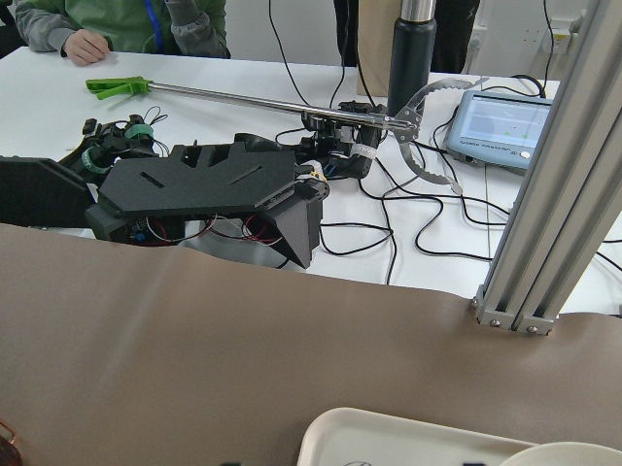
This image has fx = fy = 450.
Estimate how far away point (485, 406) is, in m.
0.372
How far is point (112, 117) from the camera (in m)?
0.929
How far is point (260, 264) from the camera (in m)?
0.631
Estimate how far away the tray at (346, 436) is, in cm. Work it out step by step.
True span ≈ 15.1 cm
Edge pixels: (303, 436), (501, 436)
Span in pixels = 501 − 303 = 198 px
Distance from the camera = focal length × true span ÷ span in pixels = 450 × 15.1 ÷ 198 = 34.3 cm
